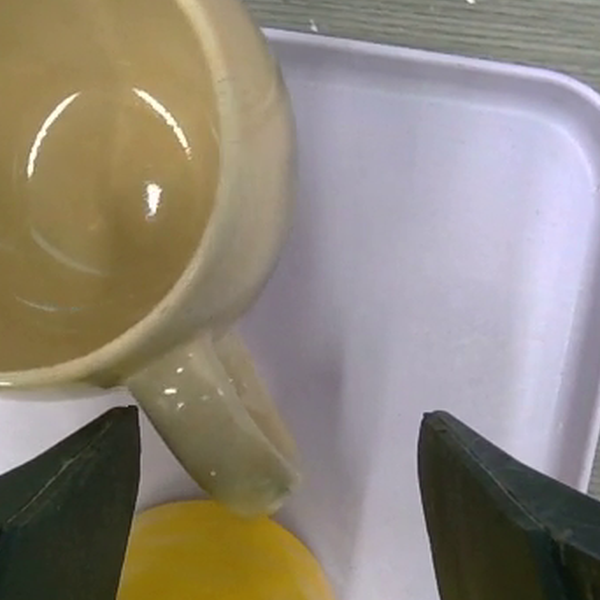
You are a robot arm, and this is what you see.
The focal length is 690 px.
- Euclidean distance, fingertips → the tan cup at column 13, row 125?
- about 8.9 centimetres
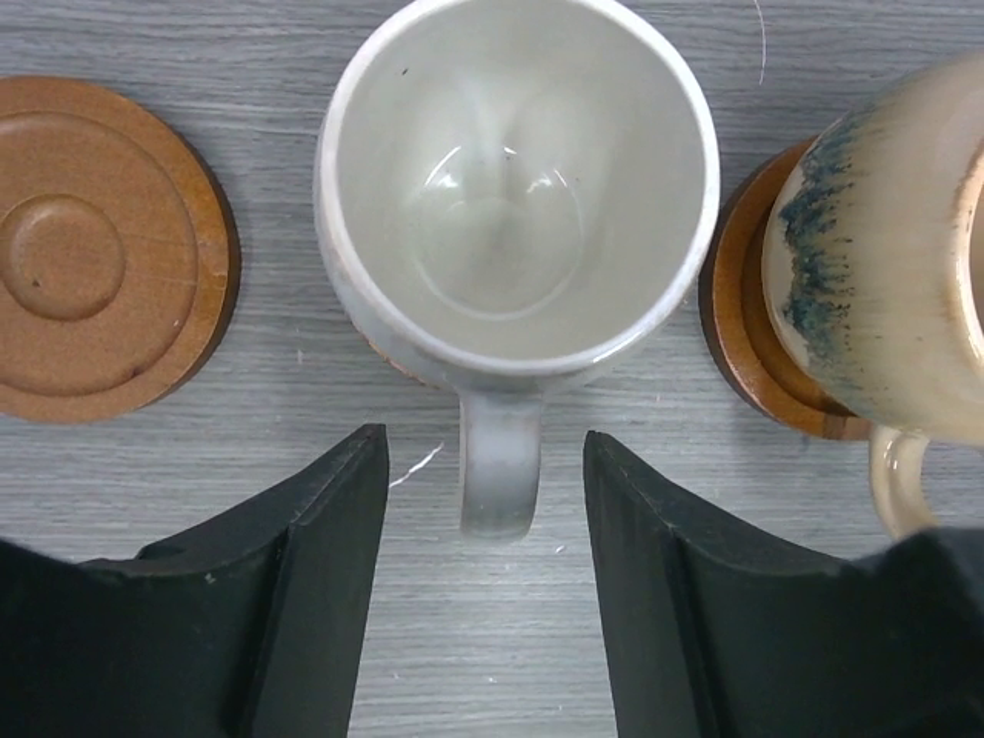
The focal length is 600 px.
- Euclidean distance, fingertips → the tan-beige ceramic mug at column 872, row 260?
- about 9.8 centimetres
